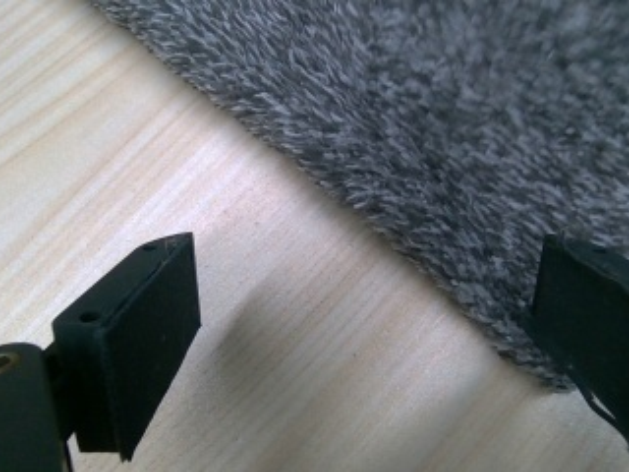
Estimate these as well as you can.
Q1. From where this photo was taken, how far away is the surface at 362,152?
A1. 10.1 centimetres

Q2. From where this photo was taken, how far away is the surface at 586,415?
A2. 9.4 centimetres

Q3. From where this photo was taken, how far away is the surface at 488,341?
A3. 9.9 centimetres

